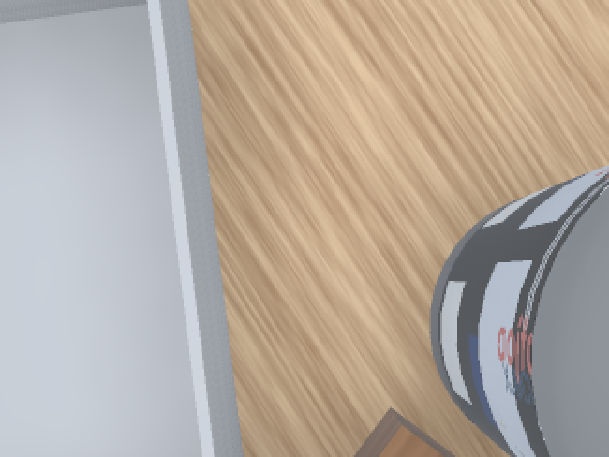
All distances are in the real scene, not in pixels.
Going straight from the spot at (x=105, y=323) to the spot at (x=120, y=231) covers 2 centimetres.
From where the picture was taken, the spot at (x=103, y=223) is about 22 centimetres away.
From where the picture was taken, the spot at (x=428, y=368) is about 22 centimetres away.
Going straight from the spot at (x=259, y=435) to the spot at (x=428, y=368) covers 4 centimetres.
The distance between the camera and the spot at (x=259, y=435) comes out to 22 centimetres.
The spot at (x=105, y=323) lies at roughly 21 centimetres from the camera.
The estimated depth of the spot at (x=120, y=231) from the camera is 22 centimetres.
